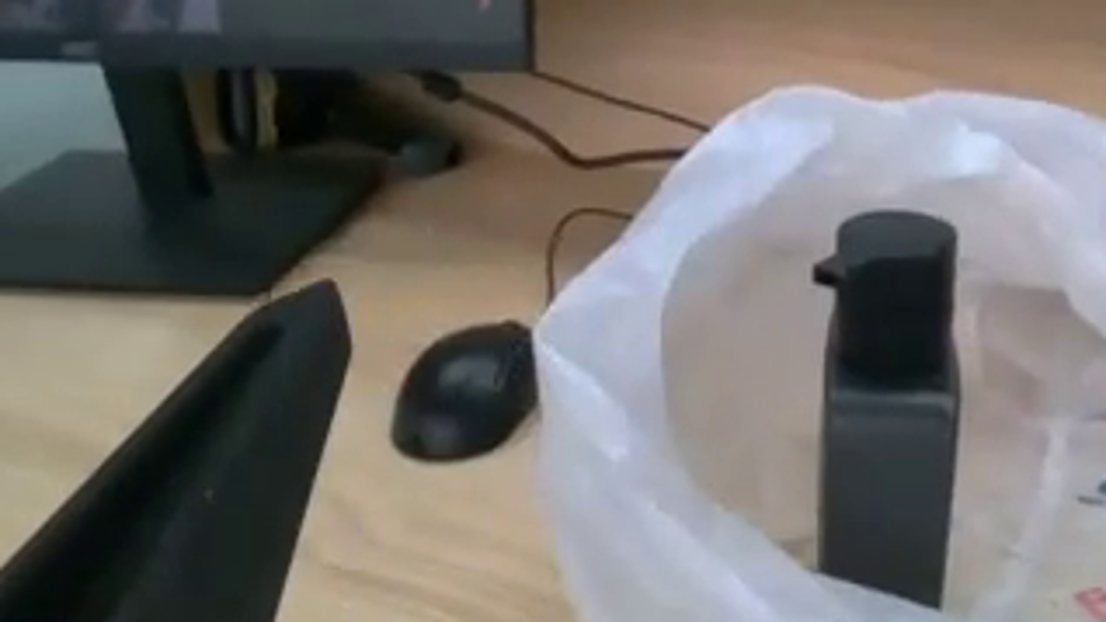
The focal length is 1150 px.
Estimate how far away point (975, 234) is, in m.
0.41
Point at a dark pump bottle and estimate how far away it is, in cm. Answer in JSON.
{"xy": [892, 272], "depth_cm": 28.3}
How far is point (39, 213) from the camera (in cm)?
66.0
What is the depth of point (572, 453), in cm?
27.8
